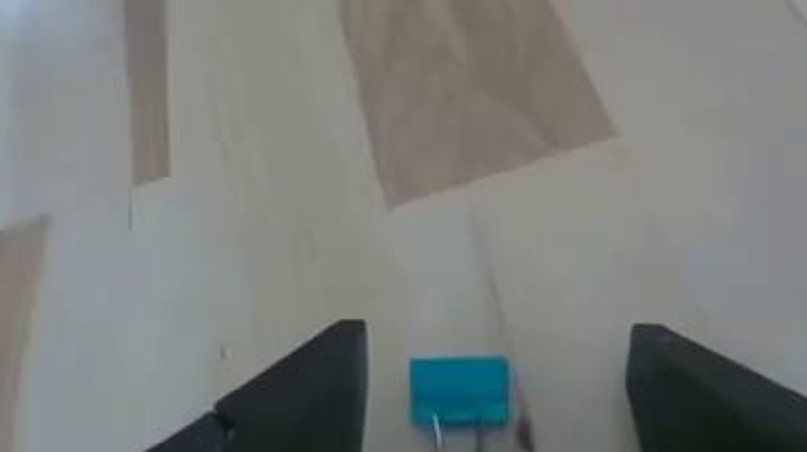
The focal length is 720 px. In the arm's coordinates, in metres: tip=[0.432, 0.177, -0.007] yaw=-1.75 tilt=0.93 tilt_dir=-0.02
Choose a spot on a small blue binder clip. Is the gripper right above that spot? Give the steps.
Small blue binder clip: at (457, 393)
Spot straight below the gripper: (506, 361)
Error right in the picture ≈ -0.008 m
Error up in the picture ≈ -0.005 m
Picture right, in the arm's axes = (cos(yaw), sin(yaw)) = (cos(-1.75), sin(-1.75)) = (-0.178, -0.984)
Picture up, in the arm's axes = (-sin(yaw), cos(yaw)) = (0.984, -0.178)
Move = error right × picture right + error up × picture up = -0.008 × (-0.178, -0.984) + (-0.005) × (0.984, -0.178) = (-0.003, 0.009) m
Goal = tip + move = (0.432, 0.177) + (-0.003, 0.009) = (0.429, 0.186) m
Length of the move = √((-0.003)² + 0.009²) = 0.009 m
Lined up (within 0.02 m)? 0.009 < 0.02, so yes
